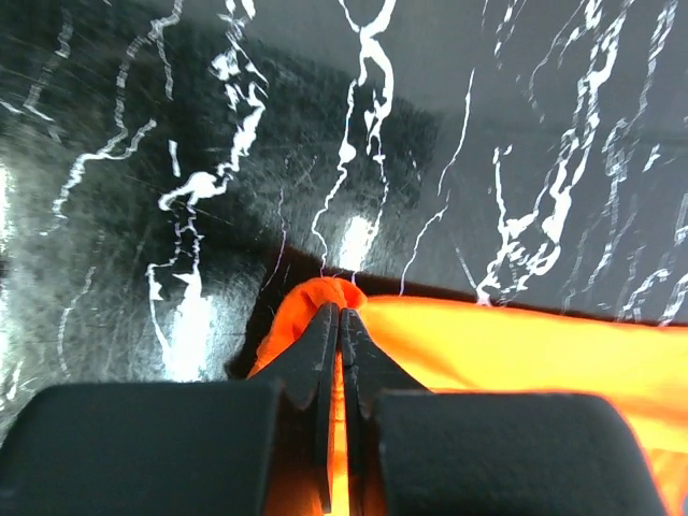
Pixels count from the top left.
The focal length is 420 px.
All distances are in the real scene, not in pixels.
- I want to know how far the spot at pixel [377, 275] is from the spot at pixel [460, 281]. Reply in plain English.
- Best guess: 5.2 cm.
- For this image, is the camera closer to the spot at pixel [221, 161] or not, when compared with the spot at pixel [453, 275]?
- Yes.
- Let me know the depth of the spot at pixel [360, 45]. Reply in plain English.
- I'd say 15.2 cm.
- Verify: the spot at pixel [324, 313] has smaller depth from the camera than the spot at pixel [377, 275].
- Yes.
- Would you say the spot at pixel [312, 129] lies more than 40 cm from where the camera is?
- No.
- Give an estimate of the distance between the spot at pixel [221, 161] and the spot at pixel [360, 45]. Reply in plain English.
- I'd say 6.6 cm.
